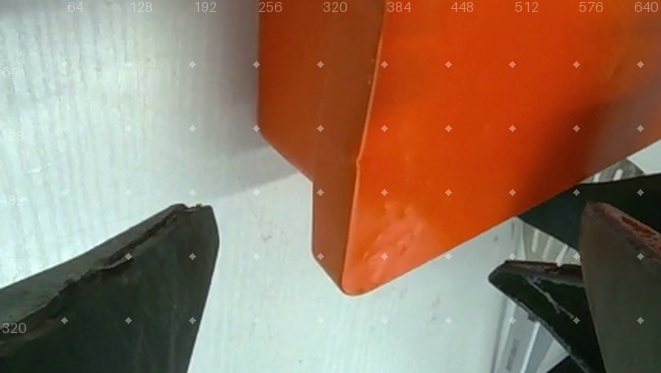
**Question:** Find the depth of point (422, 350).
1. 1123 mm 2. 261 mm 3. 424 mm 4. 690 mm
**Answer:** 3

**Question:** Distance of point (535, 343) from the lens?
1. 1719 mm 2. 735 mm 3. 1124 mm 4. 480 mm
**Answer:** 4

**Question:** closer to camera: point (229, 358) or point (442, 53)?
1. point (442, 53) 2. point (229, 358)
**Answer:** 1

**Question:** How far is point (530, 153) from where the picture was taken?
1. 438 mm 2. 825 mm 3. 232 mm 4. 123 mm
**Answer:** 3

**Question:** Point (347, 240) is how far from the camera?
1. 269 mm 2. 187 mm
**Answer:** 2

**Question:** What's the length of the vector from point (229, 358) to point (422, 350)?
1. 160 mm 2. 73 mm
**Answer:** 1

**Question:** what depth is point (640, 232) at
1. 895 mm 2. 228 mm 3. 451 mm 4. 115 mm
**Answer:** 4

